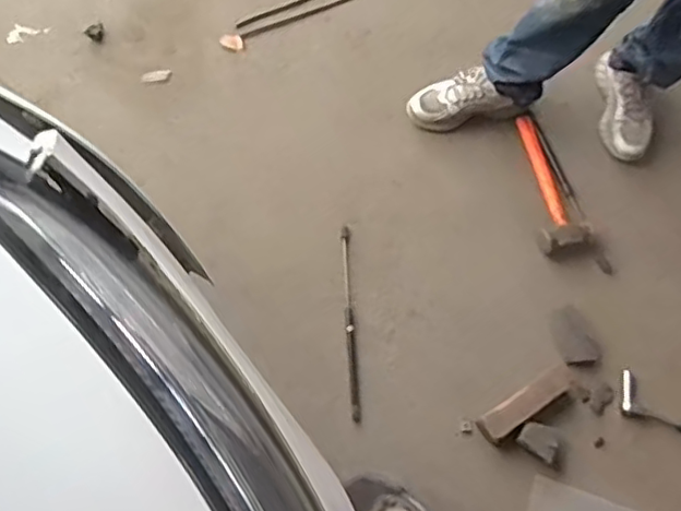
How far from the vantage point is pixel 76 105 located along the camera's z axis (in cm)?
141.1

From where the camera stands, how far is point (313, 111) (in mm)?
1470

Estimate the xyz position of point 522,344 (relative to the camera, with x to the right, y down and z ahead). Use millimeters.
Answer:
(361, 181, 1373)

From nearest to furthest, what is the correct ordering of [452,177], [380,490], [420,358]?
1. [380,490]
2. [420,358]
3. [452,177]

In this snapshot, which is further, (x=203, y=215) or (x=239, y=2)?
(x=239, y=2)

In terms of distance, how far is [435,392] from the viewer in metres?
1.319

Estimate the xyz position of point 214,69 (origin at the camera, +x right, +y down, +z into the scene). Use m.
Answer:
(-0.291, -0.424, 1.499)

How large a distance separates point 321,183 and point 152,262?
96.7 cm

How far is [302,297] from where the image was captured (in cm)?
134.4

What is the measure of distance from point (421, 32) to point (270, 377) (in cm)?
86.2

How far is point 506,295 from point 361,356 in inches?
13.10

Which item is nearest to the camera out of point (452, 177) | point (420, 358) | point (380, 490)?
point (380, 490)

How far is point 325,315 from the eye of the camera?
1.338m

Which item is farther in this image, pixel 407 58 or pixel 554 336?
pixel 407 58

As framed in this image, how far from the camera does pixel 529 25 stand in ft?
4.262

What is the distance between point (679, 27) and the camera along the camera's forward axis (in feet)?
4.577

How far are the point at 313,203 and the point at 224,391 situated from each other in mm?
989

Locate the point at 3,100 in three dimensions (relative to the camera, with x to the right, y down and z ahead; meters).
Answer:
(-0.320, -0.146, 0.604)

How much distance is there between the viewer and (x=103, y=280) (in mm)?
408

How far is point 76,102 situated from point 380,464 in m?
0.995

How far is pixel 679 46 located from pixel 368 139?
643 millimetres

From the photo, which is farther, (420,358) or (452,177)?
(452,177)

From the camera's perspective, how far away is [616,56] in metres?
1.500
